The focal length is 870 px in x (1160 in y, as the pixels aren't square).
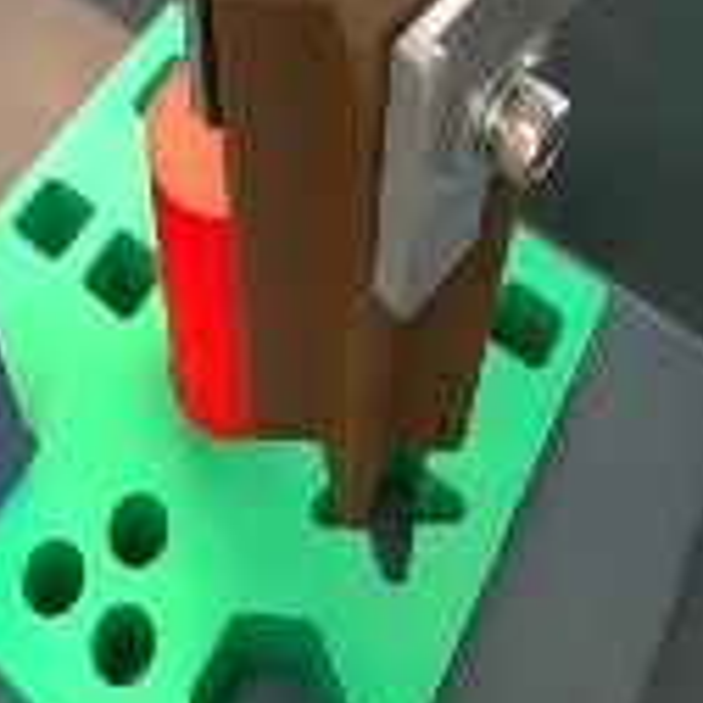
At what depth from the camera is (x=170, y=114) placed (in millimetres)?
255

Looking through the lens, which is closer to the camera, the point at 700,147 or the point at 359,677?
the point at 359,677

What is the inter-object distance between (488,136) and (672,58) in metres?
0.293

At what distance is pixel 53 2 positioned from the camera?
0.480 m

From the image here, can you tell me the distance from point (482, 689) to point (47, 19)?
0.350m

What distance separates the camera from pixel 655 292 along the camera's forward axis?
425 millimetres

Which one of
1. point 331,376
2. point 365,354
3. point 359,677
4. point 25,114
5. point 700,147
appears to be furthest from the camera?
point 25,114

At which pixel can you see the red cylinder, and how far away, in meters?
(203,265), 0.255 meters

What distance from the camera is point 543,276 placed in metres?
0.369

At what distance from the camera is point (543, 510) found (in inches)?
14.96

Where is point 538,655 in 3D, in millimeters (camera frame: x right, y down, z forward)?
(74, 91, 355)

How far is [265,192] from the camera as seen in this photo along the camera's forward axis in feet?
0.505

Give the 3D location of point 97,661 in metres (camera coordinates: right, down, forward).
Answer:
(-0.089, 0.081, 0.300)

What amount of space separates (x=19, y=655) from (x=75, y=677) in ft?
0.066

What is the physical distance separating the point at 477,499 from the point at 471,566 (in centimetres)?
2.0

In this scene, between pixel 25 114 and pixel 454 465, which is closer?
pixel 454 465

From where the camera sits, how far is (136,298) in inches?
15.33

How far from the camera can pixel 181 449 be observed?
0.321 metres
